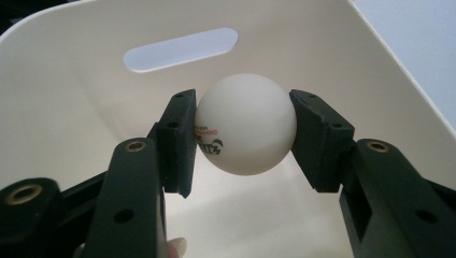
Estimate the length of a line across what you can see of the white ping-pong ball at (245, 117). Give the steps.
Real span ≈ 4.5 cm
Edges: (245, 74), (245, 174)
Span in the image = 174 − 74 = 100 px
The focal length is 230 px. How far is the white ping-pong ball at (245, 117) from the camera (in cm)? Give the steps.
Depth = focal length × real span / span in the image = 230 × 4.5 / 100 = 10.3 cm
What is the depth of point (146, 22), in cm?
13.6
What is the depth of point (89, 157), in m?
0.197
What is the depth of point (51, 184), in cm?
6.2
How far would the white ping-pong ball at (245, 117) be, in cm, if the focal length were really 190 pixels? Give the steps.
Depth = focal length × real span / span in the image = 190 × 4.5 / 100 = 8.6 cm
